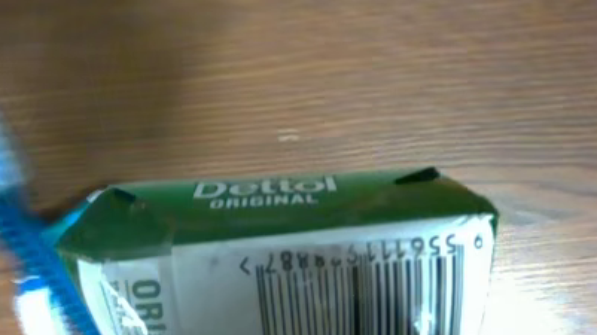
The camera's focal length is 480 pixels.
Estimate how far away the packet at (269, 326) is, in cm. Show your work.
Actual span ≈ 4.8 cm
Opposite edges: (100, 330), (480, 323)
Apparent span = √((480 − 100)² + (330 − 323)²) = 380 px
Depth = focal length × actual span / apparent span = 480 × 4.8 / 380 = 6.1 cm
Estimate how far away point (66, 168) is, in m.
0.180
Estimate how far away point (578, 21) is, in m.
0.172
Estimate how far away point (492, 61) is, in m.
0.175
